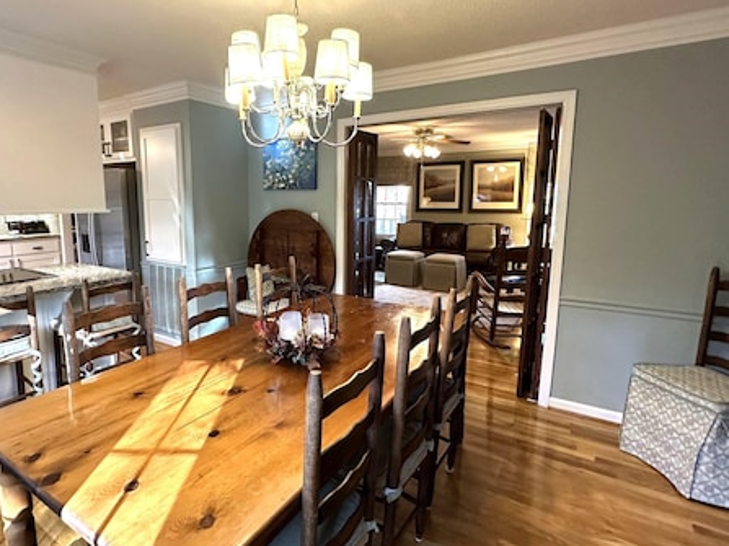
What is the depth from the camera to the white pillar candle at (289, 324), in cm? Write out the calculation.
Edges: (293, 310), (293, 343)
Physical size across the view ~ 14.1 cm
Size in pixels = 343 - 310 = 33 px
Focal length ~ 450 px
Depth = focal length * physical size / size in pixels = 450 * 14.1 / 33 = 192.3 cm
